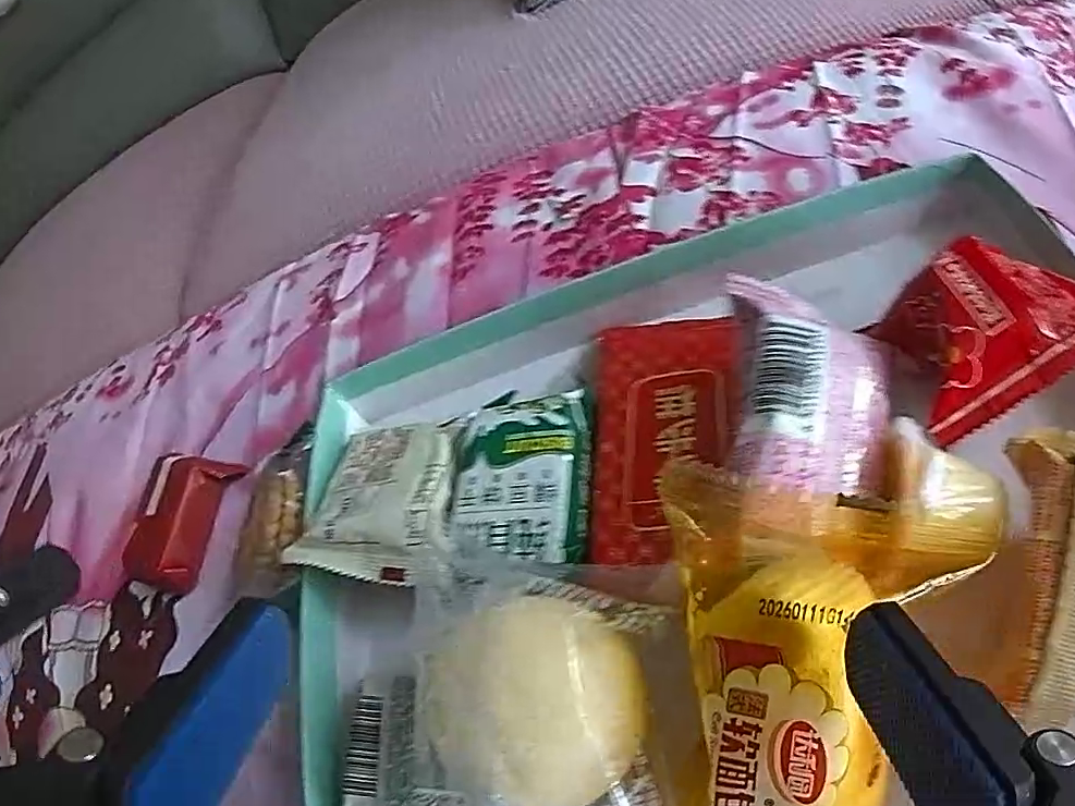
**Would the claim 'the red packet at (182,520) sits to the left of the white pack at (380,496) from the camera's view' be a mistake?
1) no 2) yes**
1

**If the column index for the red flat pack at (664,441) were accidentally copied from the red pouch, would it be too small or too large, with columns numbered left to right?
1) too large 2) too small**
1

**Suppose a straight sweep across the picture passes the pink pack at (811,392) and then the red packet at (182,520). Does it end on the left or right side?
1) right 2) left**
2

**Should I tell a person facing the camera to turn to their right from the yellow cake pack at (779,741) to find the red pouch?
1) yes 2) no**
2

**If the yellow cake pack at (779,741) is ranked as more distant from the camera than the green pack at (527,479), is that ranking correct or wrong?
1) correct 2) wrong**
2

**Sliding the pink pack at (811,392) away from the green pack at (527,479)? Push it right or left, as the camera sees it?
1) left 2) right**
2

